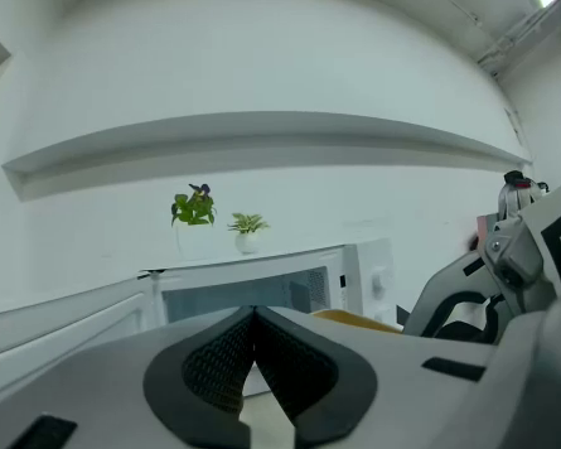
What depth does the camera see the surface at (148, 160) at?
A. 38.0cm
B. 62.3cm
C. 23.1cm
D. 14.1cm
B. 62.3cm

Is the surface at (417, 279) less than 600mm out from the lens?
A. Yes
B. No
B. No

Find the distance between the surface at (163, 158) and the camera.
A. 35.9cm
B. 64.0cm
B. 64.0cm

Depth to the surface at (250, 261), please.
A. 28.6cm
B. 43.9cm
A. 28.6cm

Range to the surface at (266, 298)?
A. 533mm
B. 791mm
A. 533mm

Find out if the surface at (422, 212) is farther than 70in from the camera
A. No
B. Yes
A. No

